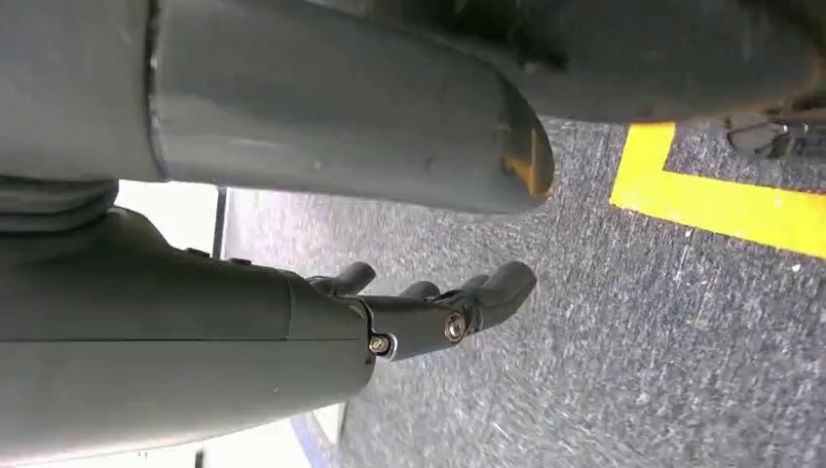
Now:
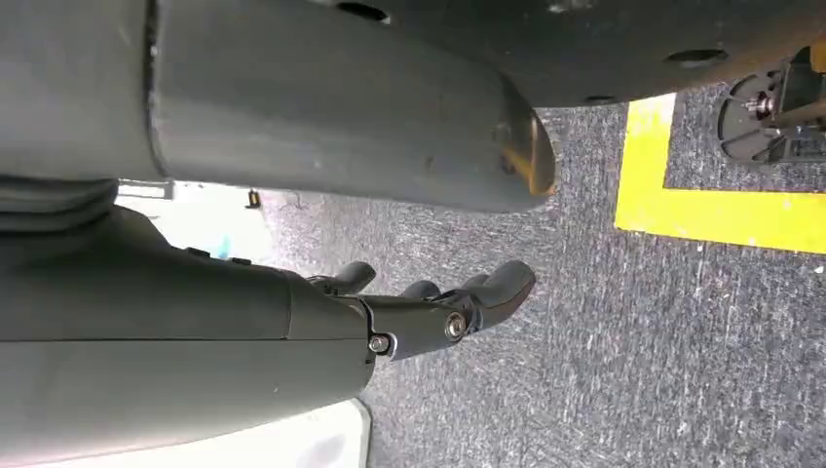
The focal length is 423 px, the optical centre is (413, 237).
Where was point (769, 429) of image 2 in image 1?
[720, 407]
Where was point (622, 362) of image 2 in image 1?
[597, 332]
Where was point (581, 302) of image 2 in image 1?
[567, 272]
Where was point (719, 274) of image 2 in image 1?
[701, 261]
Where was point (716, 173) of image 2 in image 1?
[717, 161]
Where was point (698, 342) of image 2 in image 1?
[670, 322]
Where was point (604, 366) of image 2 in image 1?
[580, 334]
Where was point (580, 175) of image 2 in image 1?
[583, 147]
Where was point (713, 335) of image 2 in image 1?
[685, 318]
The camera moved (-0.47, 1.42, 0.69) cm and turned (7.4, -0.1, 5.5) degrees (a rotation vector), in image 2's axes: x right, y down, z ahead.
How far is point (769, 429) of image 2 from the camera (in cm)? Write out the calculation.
In image 1: (720, 407)
Lens distortion: small
Corrected for the turn = (720, 407) rotated by (-7.4, 0.1, -5.5) degrees = (758, 441)
Disparity in y = 441 - 429 = 12 px
Pixels from centre = 441 - 237 = 204 px
Depth = (focal length · move down - pixels from centre · move ahead) / disparity = (423 · 1.42 - 204 · 0.69) / 12 = (600.66 - 140.76) / 12 = 459.9 / 12 = 38.3 cm
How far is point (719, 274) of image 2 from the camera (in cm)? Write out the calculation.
In image 1: (701, 261)
Lens distortion: small
Corrected for the turn = (701, 261) rotated by (-7.4, 0.1, -5.5) degrees = (709, 288)
Disparity in y = 288 - 274 = 14 px
Pixels from centre = 288 - 237 = 51 px
Depth = (focal length · move down - pixels from centre · move ahead) / disparity = (423 · 1.42 - 51 · 0.69) / 14 = (600.66 - 35.19) / 14 = 565.47 / 14 = 40.4 cm
